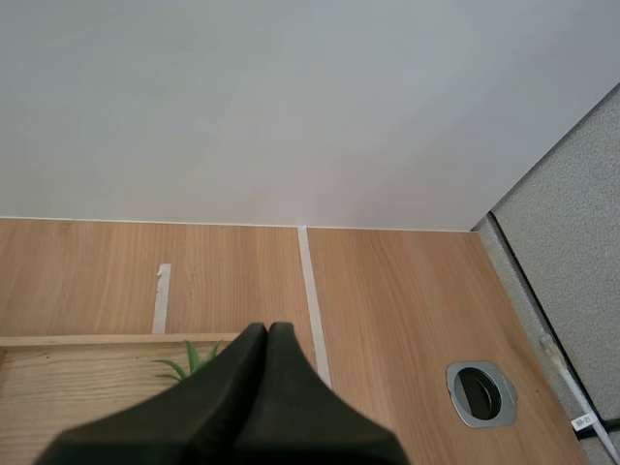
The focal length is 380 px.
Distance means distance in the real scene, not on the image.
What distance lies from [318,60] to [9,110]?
0.844ft

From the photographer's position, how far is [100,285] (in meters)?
0.39

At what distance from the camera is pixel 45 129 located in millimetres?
325

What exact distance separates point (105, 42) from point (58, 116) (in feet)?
0.29

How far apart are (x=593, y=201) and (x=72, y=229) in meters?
0.57

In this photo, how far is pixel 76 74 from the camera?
28.7cm

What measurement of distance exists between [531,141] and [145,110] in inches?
15.62

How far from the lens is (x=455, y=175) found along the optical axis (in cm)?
44.7

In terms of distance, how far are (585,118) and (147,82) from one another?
1.414 feet

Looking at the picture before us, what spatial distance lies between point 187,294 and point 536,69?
15.89 inches

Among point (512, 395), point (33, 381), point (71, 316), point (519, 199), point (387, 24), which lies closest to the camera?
point (387, 24)

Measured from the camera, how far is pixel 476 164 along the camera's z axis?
432 millimetres

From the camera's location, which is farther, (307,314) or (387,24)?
(307,314)

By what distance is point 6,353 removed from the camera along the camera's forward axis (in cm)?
32.5

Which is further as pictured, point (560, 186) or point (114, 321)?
point (560, 186)

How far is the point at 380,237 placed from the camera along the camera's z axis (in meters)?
0.51

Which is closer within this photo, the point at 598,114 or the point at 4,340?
the point at 4,340

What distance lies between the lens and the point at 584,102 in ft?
1.22

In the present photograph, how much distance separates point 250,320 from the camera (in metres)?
0.40

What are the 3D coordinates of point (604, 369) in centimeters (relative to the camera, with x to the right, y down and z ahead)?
(29.9, 13.7, 38.1)

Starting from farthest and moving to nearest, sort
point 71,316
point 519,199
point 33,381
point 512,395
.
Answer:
point 519,199, point 512,395, point 71,316, point 33,381

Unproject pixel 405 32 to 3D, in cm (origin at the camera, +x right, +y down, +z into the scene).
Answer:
(7.2, -15.8, 28.9)

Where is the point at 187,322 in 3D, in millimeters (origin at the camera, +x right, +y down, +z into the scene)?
(-130, 89, 388)
